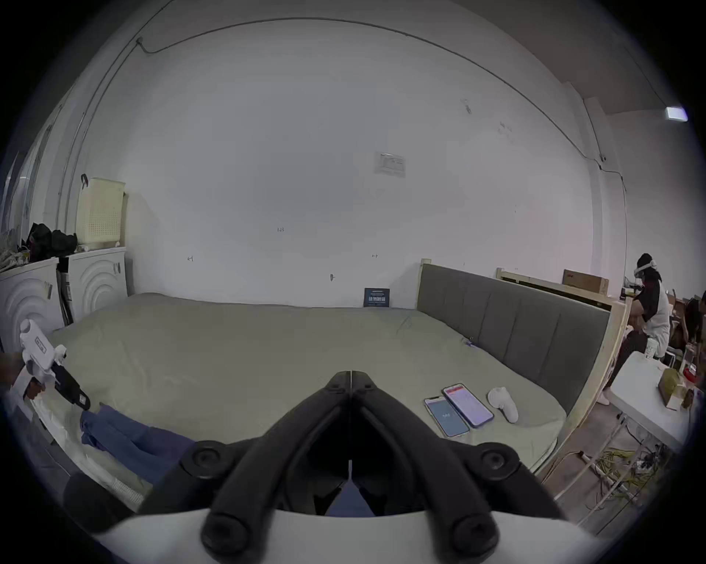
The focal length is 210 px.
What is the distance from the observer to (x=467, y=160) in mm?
1353

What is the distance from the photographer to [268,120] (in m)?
1.046

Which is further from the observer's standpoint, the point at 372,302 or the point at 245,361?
the point at 372,302

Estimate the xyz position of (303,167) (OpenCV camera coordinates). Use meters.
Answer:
(-0.310, -0.724, 1.164)

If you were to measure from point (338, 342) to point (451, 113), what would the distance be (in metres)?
1.947

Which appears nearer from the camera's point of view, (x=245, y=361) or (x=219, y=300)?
(x=245, y=361)

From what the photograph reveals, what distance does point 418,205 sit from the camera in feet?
4.420

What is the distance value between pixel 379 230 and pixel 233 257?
0.955m

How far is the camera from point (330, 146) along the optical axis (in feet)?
3.824

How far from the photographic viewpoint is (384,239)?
4.412 ft

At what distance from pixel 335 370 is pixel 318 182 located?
1.089 meters

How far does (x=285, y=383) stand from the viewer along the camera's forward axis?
0.513 meters

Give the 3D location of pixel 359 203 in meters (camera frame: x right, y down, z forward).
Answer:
(0.037, -0.503, 1.273)

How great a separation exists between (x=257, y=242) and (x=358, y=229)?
640 millimetres

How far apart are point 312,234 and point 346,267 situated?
0.301 m

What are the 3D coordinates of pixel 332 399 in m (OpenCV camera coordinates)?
(-0.009, 0.050, 0.080)

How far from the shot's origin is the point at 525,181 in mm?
1499

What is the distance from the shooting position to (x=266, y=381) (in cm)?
50.7

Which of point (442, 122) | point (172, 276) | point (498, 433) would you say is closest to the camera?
point (498, 433)

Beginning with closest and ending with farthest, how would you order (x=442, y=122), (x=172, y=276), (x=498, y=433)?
1. (x=498, y=433)
2. (x=172, y=276)
3. (x=442, y=122)

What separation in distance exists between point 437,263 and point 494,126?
62.09 inches

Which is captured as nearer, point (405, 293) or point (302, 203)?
point (302, 203)

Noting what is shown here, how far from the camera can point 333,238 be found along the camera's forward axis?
4.210 feet
